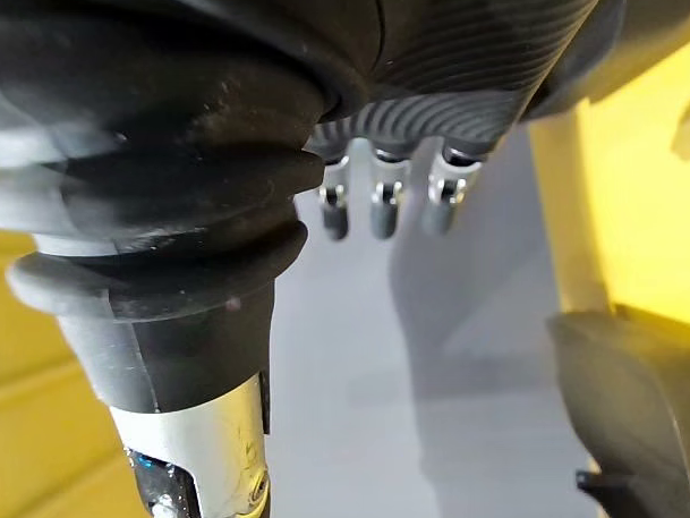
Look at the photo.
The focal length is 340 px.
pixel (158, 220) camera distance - 4.9 cm
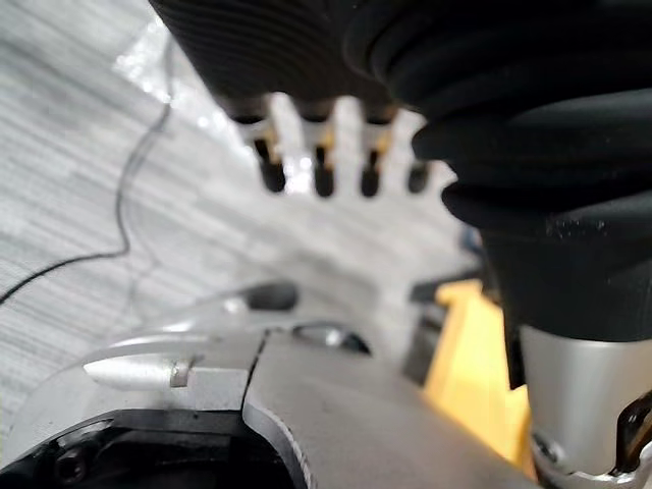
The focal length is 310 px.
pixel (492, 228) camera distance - 6.2 cm
